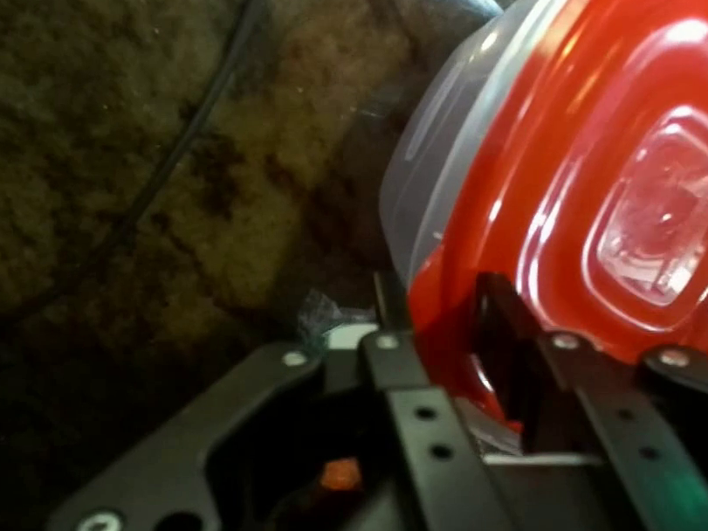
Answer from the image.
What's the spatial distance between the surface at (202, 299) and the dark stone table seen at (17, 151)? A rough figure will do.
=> The direct distance between the surface at (202, 299) and the dark stone table seen at (17, 151) works out to 8 centimetres.
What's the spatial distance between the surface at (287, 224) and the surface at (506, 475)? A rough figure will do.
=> The direct distance between the surface at (287, 224) and the surface at (506, 475) works out to 16 centimetres.
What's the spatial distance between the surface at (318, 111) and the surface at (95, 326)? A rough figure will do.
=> The direct distance between the surface at (318, 111) and the surface at (95, 326) works out to 11 centimetres.
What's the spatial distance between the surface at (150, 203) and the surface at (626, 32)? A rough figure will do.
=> The direct distance between the surface at (150, 203) and the surface at (626, 32) works out to 15 centimetres.
